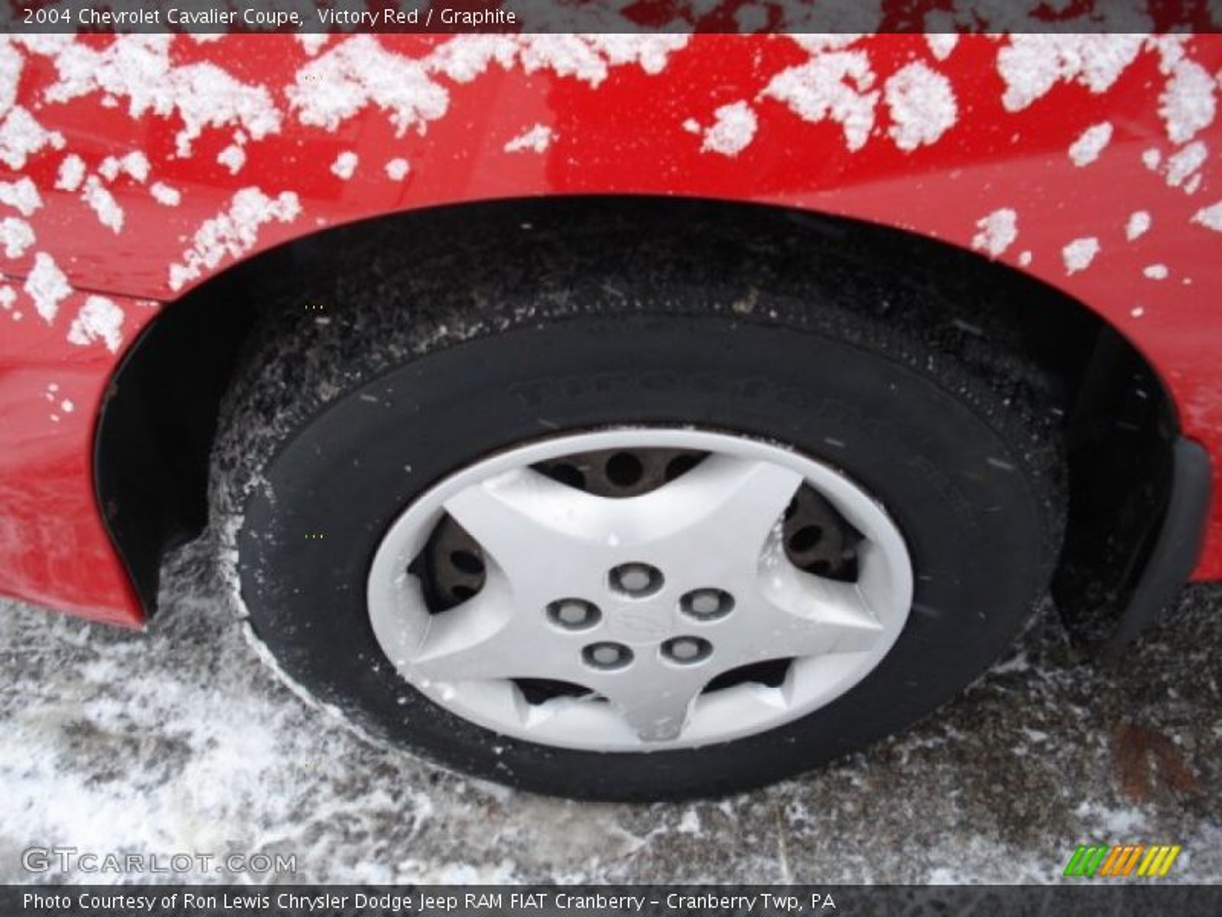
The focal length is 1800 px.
- max-extent winner the silver hubcap near (639, 598) vs the car wheel: The car wheel.
- max-extent winner the wheel arch vs the tire near (620, 375): The wheel arch.
